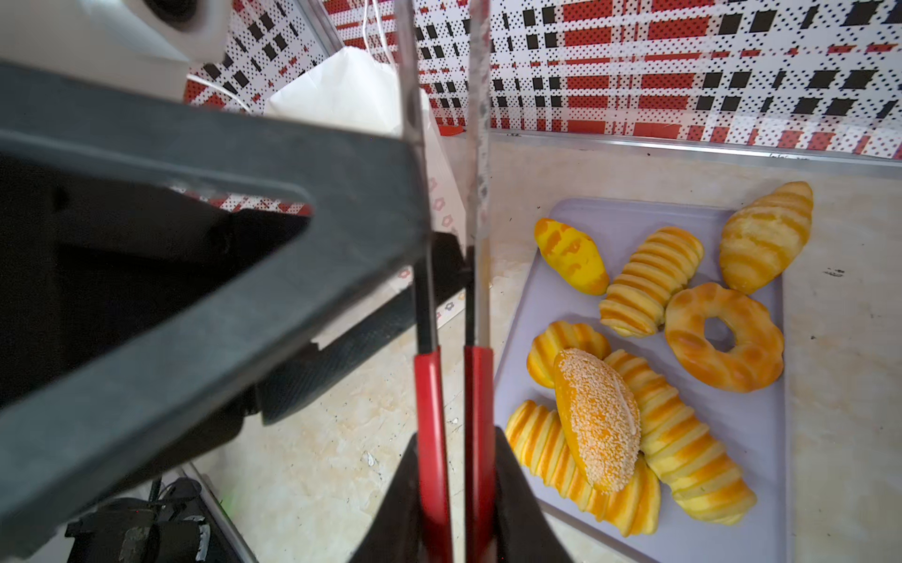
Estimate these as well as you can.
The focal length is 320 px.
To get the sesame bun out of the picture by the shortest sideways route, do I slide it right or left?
Right

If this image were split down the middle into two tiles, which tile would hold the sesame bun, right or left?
Right

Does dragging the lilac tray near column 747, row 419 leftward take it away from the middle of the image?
No

